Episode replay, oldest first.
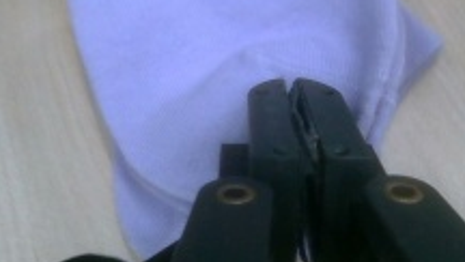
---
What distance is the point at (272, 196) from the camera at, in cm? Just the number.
6.5

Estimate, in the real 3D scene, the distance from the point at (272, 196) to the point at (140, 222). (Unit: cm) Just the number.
6.2

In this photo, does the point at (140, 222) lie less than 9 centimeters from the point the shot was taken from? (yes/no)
No.

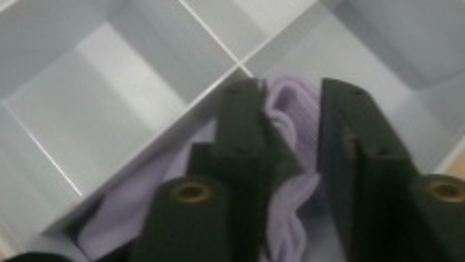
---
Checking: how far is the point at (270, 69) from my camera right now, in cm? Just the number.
20.4

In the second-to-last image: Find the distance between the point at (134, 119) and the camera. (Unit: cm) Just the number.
11.6

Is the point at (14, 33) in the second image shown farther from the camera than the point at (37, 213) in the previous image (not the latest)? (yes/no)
Yes.

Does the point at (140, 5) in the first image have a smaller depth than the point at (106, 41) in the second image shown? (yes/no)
Yes.

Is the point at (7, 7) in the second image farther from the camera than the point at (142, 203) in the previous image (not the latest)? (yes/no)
Yes.

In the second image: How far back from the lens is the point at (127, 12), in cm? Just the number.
20.3

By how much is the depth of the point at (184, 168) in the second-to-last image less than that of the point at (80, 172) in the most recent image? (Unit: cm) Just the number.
8.5

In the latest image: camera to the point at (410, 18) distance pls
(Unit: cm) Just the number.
19.1

